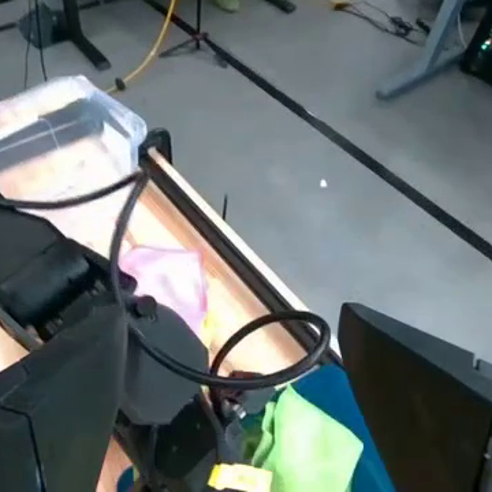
sideways and up-down end effector shift to the lime green towel at [308, 450]: Right 3 inches and down 9 inches.
